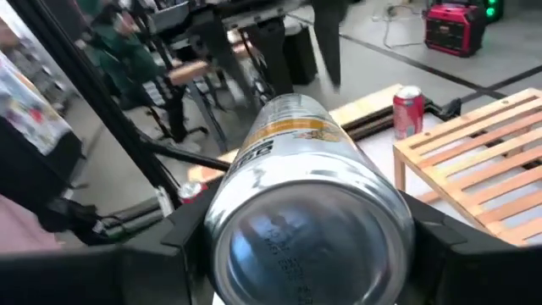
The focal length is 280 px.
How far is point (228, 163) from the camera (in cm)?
69.0
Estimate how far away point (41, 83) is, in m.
3.557
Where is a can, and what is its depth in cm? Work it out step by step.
Position in the image: (309, 225)
Endpoints: (213, 199), (402, 199)
Size in the image = 402 - 213 = 189 px
Physical size ≈ 5.2 cm
Depth = focal length · physical size / size in the image = 280 · 5.2 / 189 = 7.7 cm
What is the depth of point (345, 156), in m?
0.079
